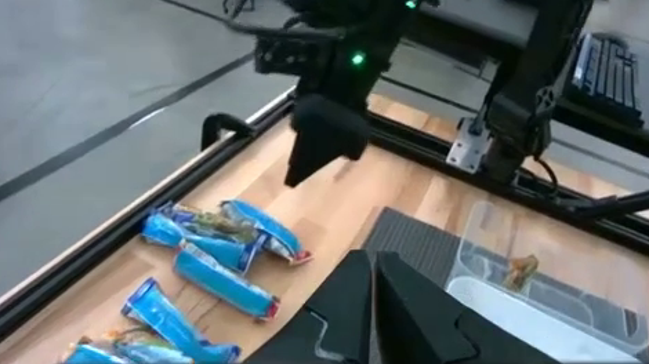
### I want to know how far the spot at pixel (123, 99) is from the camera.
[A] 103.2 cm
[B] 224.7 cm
[B] 224.7 cm

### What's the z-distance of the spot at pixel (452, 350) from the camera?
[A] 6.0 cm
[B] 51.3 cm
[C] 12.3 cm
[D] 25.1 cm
[A] 6.0 cm

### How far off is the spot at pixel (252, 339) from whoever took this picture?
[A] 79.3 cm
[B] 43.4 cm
[B] 43.4 cm

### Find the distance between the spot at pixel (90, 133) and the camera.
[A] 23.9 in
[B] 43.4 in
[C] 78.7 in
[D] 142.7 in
[C] 78.7 in

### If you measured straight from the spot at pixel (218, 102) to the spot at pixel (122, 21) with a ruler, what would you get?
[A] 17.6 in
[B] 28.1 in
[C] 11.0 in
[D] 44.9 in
[D] 44.9 in

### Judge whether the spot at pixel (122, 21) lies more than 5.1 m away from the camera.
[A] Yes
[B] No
[B] No

